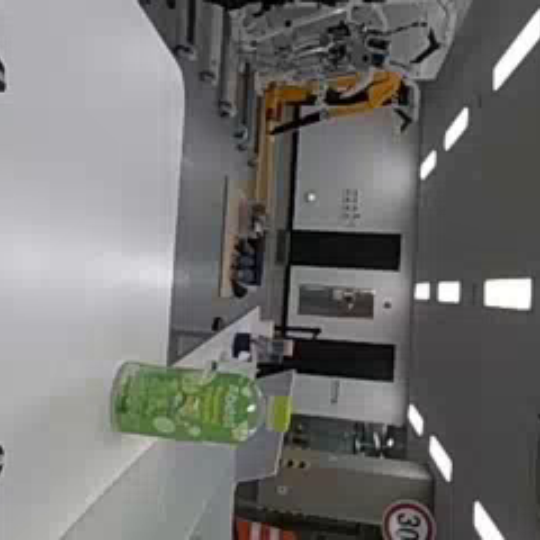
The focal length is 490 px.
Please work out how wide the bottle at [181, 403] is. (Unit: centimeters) I'd put it at 5.8 cm.
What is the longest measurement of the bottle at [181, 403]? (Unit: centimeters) My estimate is 15.1 cm.
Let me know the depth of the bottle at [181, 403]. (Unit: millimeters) Maybe 409 mm.
